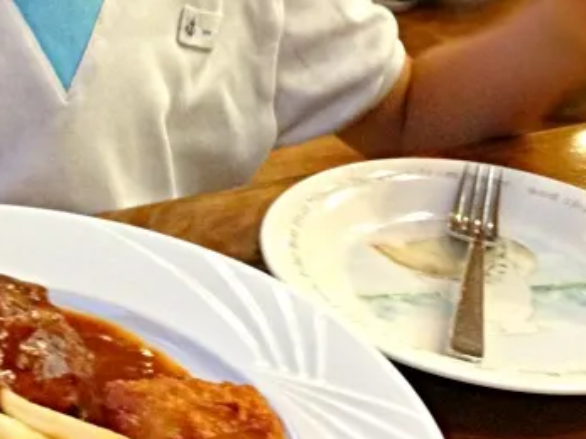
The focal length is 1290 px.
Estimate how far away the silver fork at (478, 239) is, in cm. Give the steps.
Edges: (480, 163), (466, 360)
Real size ≈ 10.5 cm
Size in pixels = √((480 - 466)² + (360 - 163)²) = 197 px
Depth = focal length · real size / size in pixels = 1290 · 10.5 / 197 = 68.8 cm
